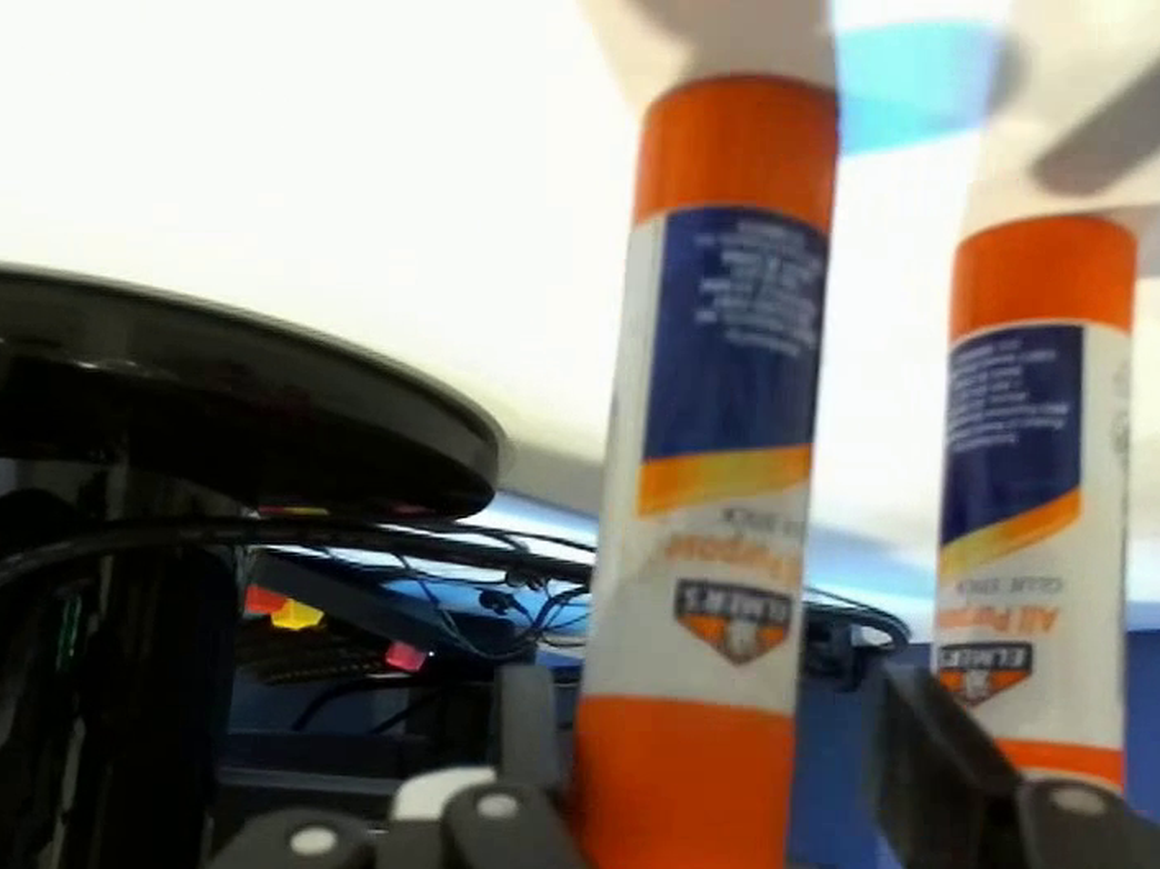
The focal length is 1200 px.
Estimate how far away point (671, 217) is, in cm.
15.3
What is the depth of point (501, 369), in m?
0.295
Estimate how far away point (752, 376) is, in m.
0.149
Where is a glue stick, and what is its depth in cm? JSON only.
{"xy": [709, 461], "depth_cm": 14.8}
